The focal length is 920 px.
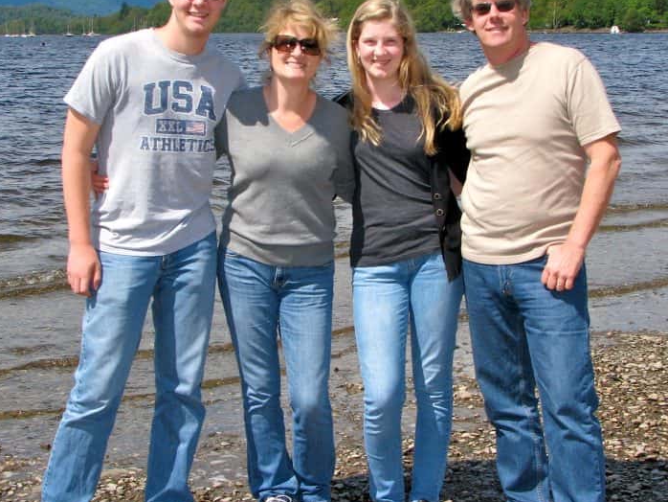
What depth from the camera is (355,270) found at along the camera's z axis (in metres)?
4.61

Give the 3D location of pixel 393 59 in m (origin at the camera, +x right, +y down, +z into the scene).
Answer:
(0.29, -0.93, 4.42)

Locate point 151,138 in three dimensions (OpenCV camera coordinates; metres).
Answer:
(-0.85, -0.52, 4.25)

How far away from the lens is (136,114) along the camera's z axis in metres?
4.20

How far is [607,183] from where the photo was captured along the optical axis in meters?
4.02

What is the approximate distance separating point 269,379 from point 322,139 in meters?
1.24

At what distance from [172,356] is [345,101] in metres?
1.55

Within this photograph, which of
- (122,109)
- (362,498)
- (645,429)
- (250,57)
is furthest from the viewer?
(250,57)

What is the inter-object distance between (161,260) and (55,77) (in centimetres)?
5326

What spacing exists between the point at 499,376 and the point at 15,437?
373 cm

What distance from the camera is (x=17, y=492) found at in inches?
217

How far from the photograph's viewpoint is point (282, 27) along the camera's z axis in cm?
438

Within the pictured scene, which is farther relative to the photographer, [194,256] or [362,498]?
[362,498]

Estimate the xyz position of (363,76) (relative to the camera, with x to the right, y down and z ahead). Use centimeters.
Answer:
(15, -87, 456)

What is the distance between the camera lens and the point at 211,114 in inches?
173

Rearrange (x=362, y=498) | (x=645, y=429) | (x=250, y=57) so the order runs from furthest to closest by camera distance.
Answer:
(x=250, y=57) > (x=645, y=429) > (x=362, y=498)

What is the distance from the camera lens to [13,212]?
50.7 ft

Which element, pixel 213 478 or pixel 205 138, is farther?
pixel 213 478

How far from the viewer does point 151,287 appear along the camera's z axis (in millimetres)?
4368

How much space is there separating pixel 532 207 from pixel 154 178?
174cm

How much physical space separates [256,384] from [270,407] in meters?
0.15

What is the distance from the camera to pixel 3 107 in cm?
3416

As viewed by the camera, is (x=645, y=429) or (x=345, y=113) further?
(x=645, y=429)
